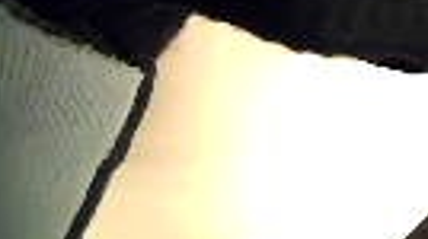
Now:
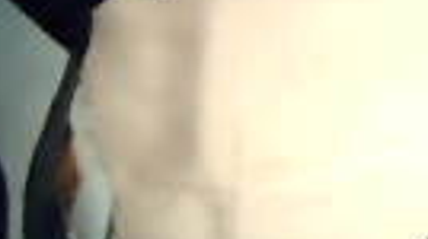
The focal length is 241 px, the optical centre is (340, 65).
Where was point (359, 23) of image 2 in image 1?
out of view
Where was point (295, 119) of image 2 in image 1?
out of view
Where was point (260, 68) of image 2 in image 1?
out of view
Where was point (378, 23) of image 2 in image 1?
out of view
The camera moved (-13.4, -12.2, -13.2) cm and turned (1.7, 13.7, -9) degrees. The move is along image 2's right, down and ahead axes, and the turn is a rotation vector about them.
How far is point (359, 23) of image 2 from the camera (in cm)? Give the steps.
Match in image 1: out of view, so can't triangulate
Depth by eye ≈ 12.6 cm
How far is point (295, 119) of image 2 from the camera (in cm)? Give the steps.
Match in image 1: out of view, so can't triangulate
Depth by eye ≈ 12.3 cm
